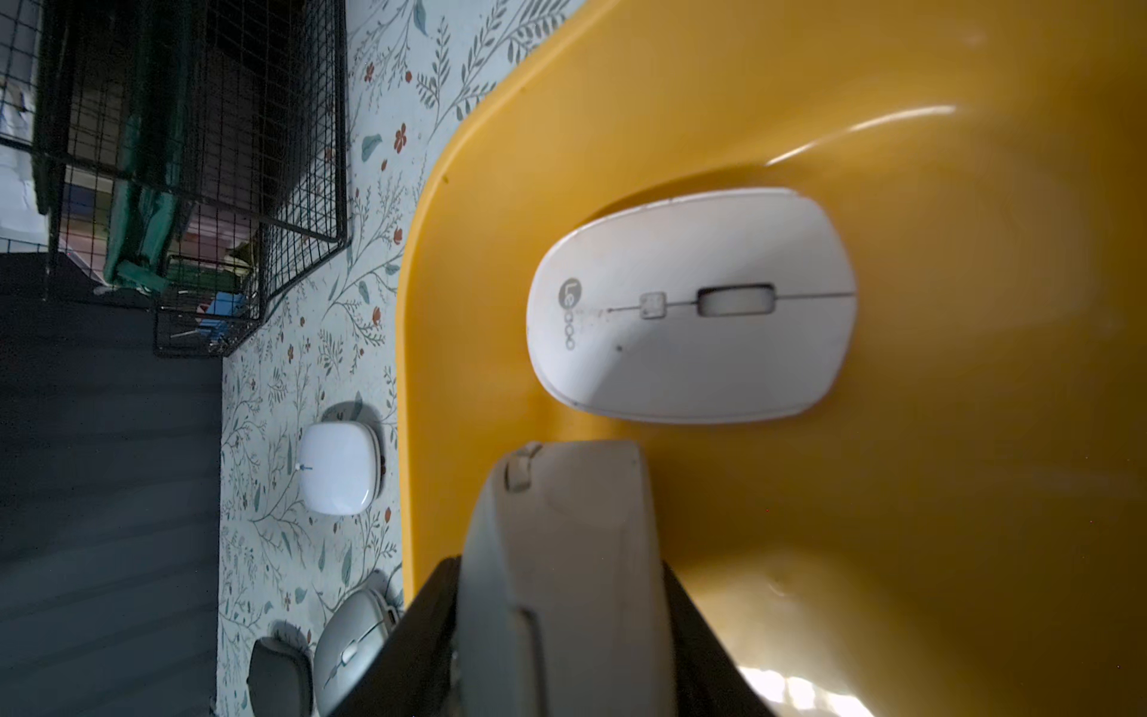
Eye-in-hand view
How distant is the pale mouse located at (570, 547) from the logo mouse located at (689, 310)?
(A) 28.6 centimeters (B) 6.0 centimeters (C) 13.1 centimeters (D) 62.3 centimeters
Answer: (B)
Looking at this photo, is the pale mouse located at (570, 547) or the logo mouse located at (689, 310) farther from where the picture was taken?
(A) the pale mouse (B) the logo mouse
Answer: (B)
The logo mouse located at (689, 310) — how long is it?
(A) 4.2 centimeters (B) 8.7 centimeters
Answer: (B)
